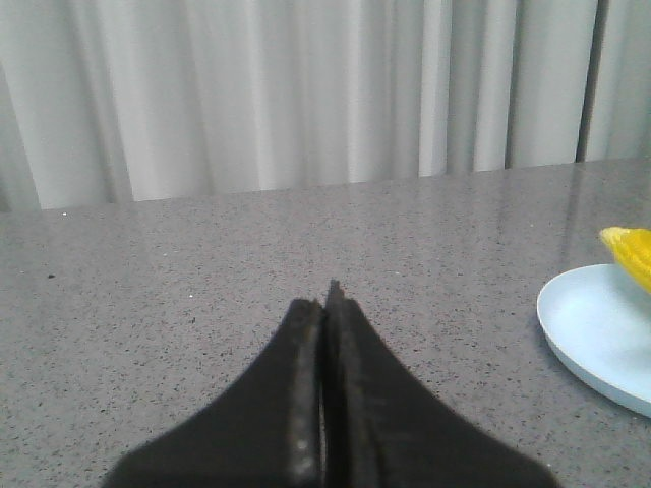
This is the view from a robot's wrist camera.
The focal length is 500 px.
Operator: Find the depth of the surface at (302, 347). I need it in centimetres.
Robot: 9.4
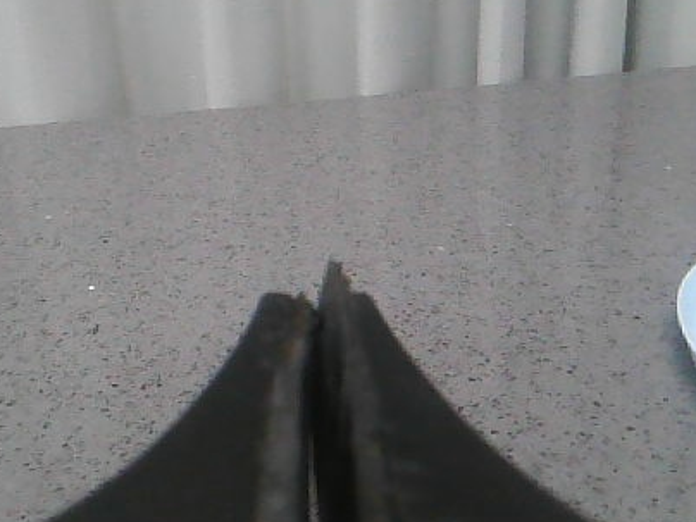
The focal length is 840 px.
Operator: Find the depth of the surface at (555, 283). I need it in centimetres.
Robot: 45.7
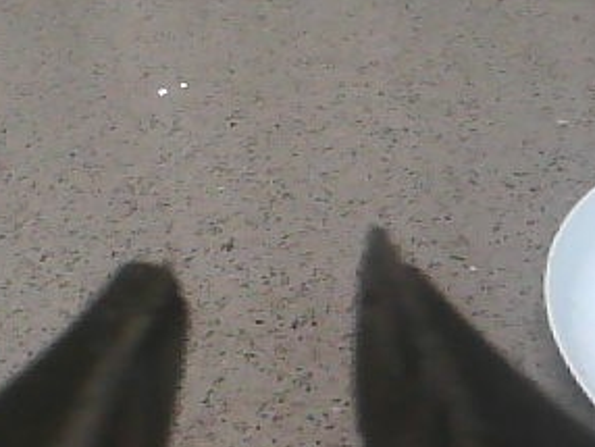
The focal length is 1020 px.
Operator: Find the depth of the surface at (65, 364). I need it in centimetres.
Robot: 9.0
